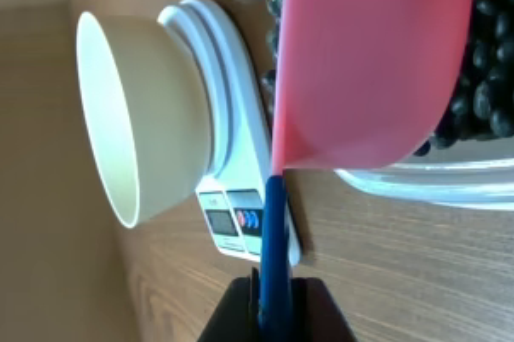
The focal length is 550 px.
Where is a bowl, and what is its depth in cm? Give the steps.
Pixel: (140, 79)
Edges: (130, 17), (163, 211)
Size in the image = sqrt((163 - 130)^2 + (211 - 17)^2) = 197 px
Physical size: about 14.0 cm
Depth = focal length * physical size / size in the image = 550 * 14.0 / 197 = 39.1 cm
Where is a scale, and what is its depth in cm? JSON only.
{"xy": [196, 21], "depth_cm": 40.8}
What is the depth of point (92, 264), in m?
1.11
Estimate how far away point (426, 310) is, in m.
0.29
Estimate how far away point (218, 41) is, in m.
0.40
